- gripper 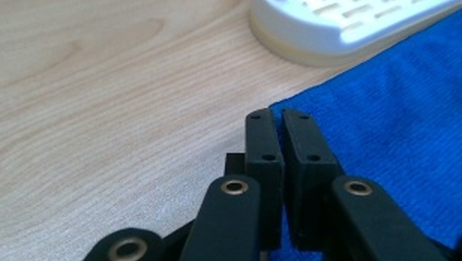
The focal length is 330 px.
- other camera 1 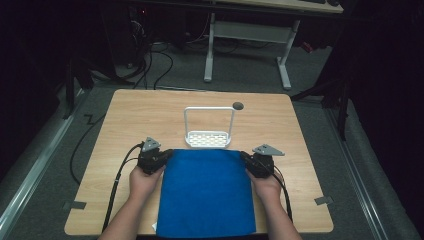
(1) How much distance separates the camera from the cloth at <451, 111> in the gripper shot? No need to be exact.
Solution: About 15 cm.
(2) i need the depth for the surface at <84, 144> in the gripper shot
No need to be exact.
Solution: About 13 cm.
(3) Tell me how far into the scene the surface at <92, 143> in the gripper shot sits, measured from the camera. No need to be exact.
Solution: About 13 cm.
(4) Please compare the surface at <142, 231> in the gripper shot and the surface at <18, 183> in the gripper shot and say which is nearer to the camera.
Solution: The surface at <142, 231> in the gripper shot.
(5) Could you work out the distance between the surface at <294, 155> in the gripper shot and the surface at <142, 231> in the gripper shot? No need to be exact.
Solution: About 4 cm.
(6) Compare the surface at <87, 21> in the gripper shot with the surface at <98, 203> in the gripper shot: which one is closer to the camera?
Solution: The surface at <98, 203> in the gripper shot.
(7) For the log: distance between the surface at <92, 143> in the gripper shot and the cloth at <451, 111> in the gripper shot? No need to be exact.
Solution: About 16 cm.
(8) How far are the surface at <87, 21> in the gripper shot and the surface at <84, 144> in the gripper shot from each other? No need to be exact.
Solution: About 7 cm.
